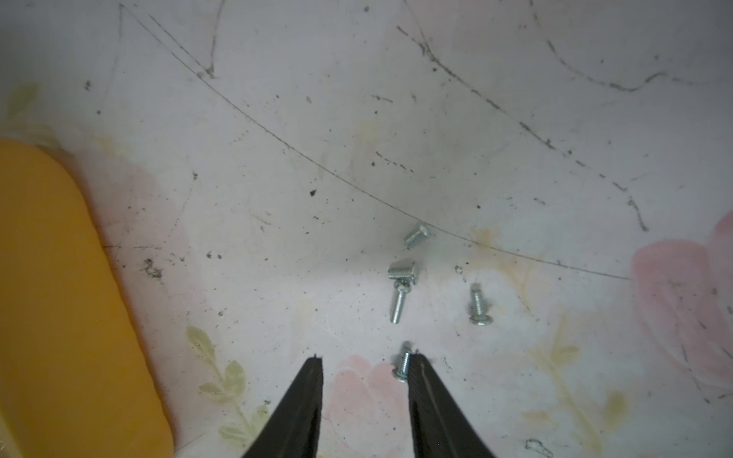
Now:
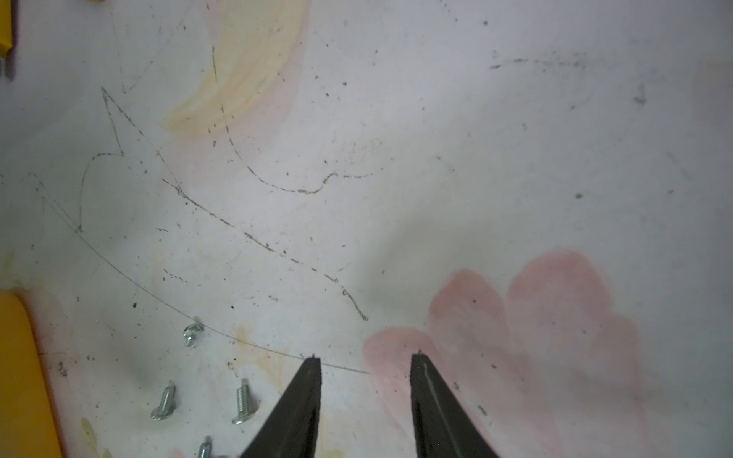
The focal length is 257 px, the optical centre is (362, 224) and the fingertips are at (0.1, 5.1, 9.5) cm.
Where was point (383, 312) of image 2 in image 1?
[667, 224]
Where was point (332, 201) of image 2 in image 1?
[650, 104]
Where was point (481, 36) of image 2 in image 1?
out of view
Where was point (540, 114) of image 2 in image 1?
out of view
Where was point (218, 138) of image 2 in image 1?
out of view
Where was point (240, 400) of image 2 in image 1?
[479, 302]
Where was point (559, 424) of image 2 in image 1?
out of view
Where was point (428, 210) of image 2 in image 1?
out of view
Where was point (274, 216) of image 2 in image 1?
[568, 109]
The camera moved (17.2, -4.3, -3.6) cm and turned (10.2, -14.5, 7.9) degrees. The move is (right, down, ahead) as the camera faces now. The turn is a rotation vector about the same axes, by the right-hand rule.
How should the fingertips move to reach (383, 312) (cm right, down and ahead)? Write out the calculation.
In image 1: (667, 224)
Lens distortion: small
Corrected for the turn = (667, 224) rotated by (-10.2, 14.5, -7.9) degrees = (896, 213)
Parallax in x = 896 - 383 = 513 px
Pixels from centre = 896 - 362 = 534 px
Depth = (focal length * move right - pixels from centre * move ahead) / parallax = (257 * 17.2 - 534 * (-3.6)) / 513 = (4420.4 - (-1922.4)) / 513 = 6342.8 / 513 = 12.4 cm
Right of the camera ≈ 1.0 cm
Down from the camera ≈ 3.9 cm
Offset = (right, down, depth) - fingertips = (1.0, 3.9, 12.4) - (0.1, 5.1, 9.5) = (0.9, -1.2, 2.9) cm
Between the fingers? no
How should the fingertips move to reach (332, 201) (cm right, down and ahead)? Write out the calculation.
In image 1: (650, 104)
Lens distortion: small
Corrected for the turn = (650, 104) rotated by (-10.2, 14.5, -7.9) degrees = (786, 67)
Parallax in x = 786 - 332 = 454 px
Pixels from centre = 786 - 362 = 424 px
Depth = (focal length * move right - pixels from centre * move ahead) / parallax = (257 * 17.2 - 424 * (-3.6)) / 454 = (4420.4 - (-1526.4)) / 454 = 5946.8 / 454 = 13.1 cm
Right of the camera = (x - centre x) * depth / focal length = (332 - 362) * 13.1 / 257 = -1.5 cm
Down from the camera = (y - centre y) * depth / focal length = (201 - 224) * 13.1 / 257 = -1.2 cm
Offset = (right, down, depth) - fingertips = (-1.5, -1.2, 13.1) - (0.1, 5.1, 9.5) = (-1.6, -6.3, 3.6) cm
Between the fingers? no
